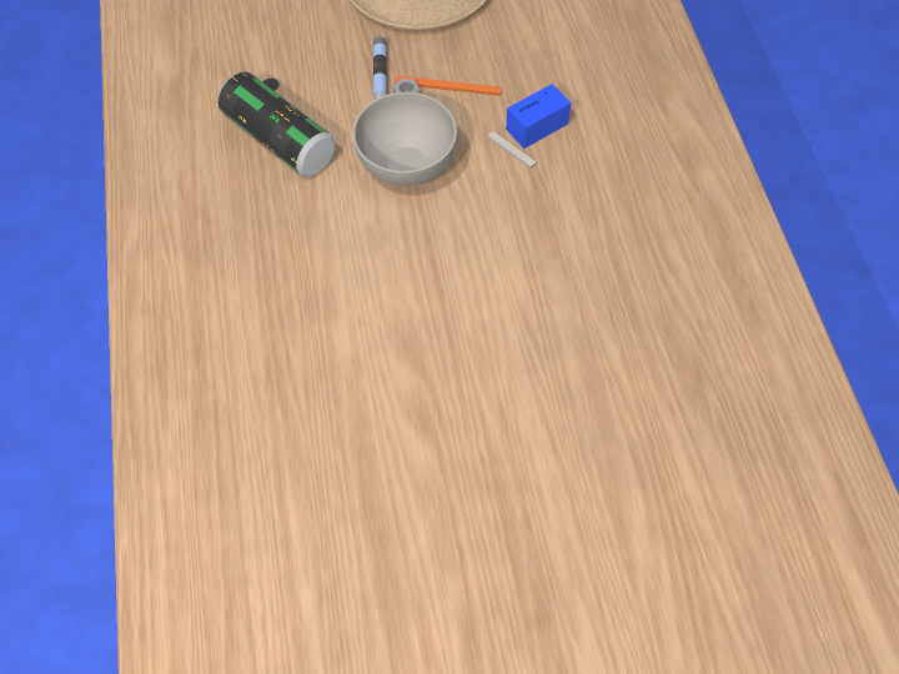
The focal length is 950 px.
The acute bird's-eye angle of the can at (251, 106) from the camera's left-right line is 43 deg.
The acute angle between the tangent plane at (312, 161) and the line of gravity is 0 deg.
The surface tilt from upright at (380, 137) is 46 deg.
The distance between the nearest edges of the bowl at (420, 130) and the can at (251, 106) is 2.4 centimetres.
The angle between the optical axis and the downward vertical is 29 deg.
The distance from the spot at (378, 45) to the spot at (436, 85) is 8.4 centimetres.
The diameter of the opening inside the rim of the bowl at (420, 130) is 10.2 centimetres.
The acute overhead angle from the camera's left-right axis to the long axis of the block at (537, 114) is 35 deg.
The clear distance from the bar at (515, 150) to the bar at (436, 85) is 5.5 centimetres.
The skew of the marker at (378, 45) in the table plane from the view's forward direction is 1 deg.
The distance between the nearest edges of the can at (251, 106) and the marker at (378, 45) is 6.8 centimetres.
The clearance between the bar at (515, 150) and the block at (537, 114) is 0.7 centimetres.
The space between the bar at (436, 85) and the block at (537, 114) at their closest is 4.3 centimetres.
